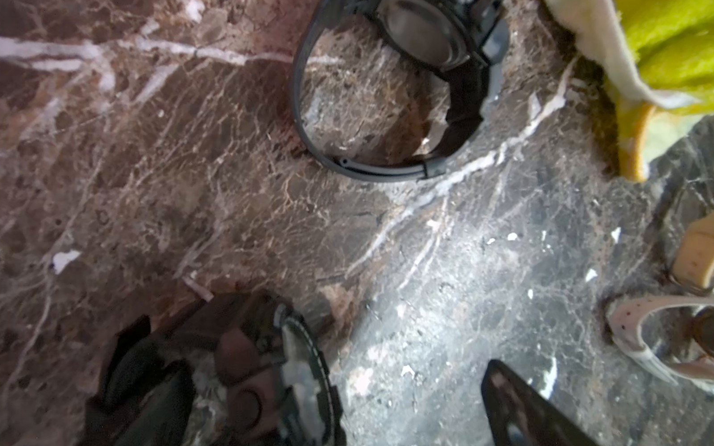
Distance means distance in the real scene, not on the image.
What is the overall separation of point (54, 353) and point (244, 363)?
0.08 meters

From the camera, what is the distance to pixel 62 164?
10.0cm

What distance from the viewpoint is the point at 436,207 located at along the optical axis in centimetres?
14.6

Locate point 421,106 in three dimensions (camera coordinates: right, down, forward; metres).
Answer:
(0.030, -0.052, 0.143)

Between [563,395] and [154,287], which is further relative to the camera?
[563,395]

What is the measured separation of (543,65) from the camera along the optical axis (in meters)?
0.17

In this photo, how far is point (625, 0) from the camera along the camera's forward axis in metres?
0.15

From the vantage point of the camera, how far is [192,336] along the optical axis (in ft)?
0.27

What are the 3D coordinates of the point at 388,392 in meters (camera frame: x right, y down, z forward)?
(0.013, 0.070, 0.139)

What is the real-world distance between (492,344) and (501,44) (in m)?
0.13

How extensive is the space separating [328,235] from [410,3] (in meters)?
0.09

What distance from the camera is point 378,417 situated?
0.14m

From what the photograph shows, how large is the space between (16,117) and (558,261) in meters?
0.24

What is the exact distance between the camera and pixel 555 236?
0.549 feet

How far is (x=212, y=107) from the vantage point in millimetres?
115

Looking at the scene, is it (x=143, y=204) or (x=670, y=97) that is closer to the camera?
(x=143, y=204)

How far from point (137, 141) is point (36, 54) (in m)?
0.04

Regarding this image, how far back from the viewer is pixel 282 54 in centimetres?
12.3

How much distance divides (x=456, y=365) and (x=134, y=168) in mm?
161

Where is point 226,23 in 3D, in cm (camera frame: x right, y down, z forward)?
(-5.4, -7.7, 11.6)

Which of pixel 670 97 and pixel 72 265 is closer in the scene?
pixel 72 265
